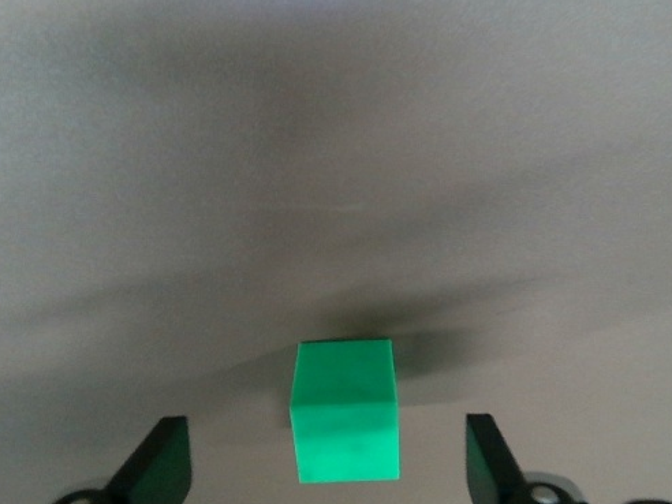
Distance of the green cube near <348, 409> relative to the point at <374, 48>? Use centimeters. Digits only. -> 11.3
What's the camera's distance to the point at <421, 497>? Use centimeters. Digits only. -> 24.2
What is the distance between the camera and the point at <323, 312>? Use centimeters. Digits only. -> 19.8
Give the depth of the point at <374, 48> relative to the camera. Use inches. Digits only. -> 6.1
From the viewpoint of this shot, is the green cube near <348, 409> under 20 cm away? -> yes
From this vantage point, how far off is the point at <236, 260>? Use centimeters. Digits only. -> 18.9
